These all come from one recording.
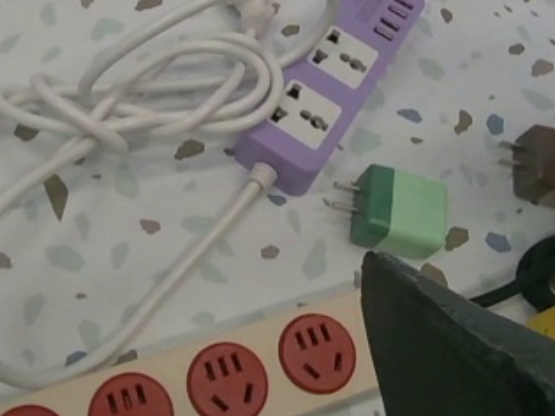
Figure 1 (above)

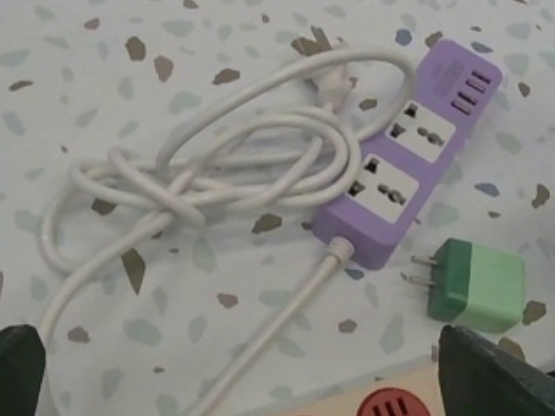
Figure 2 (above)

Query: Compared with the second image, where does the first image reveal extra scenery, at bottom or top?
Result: Bottom.
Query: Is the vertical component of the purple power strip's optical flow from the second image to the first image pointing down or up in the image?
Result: Up.
